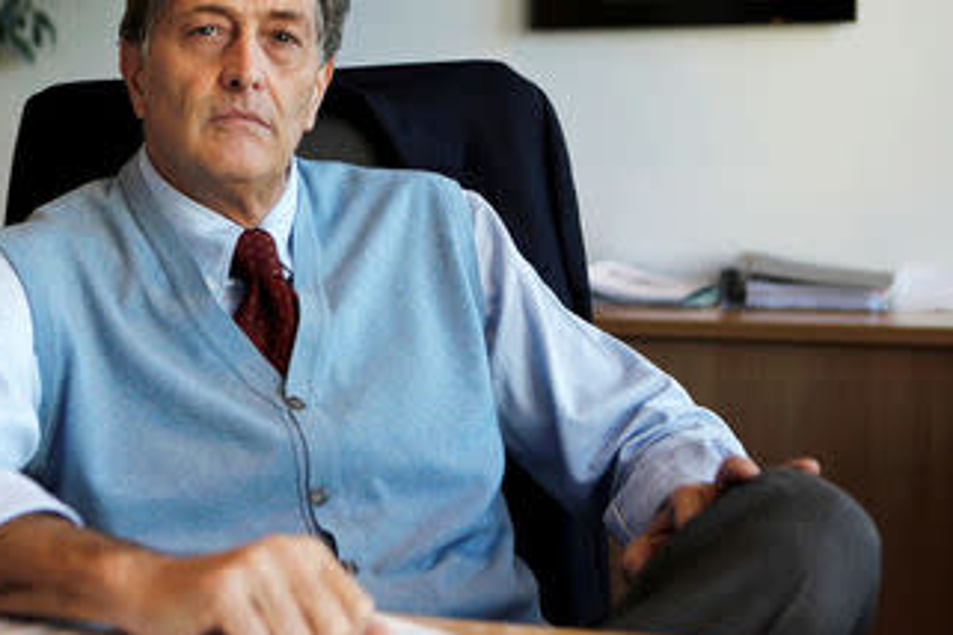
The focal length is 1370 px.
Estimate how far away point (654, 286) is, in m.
2.436
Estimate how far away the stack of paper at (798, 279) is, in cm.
235.0
